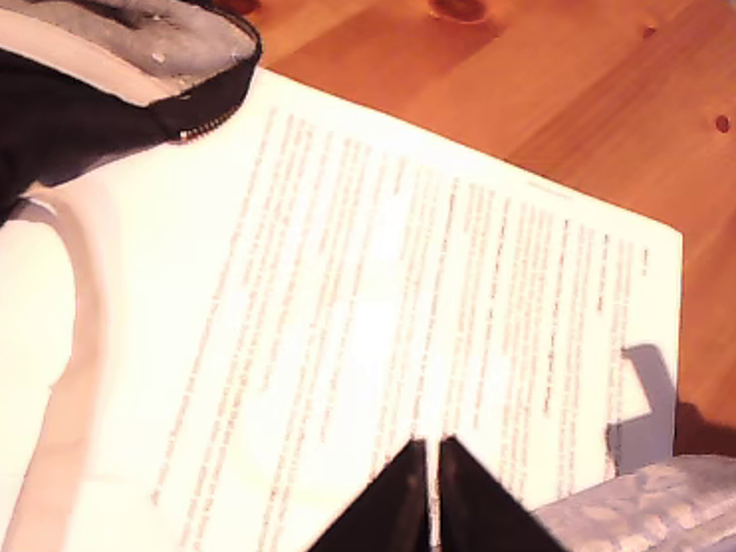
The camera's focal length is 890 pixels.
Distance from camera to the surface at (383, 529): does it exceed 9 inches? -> No
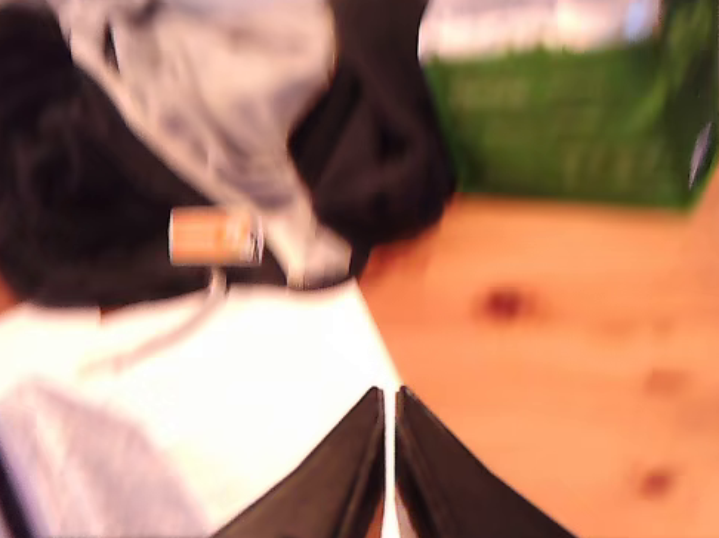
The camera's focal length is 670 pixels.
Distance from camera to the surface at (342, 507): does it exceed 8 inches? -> No
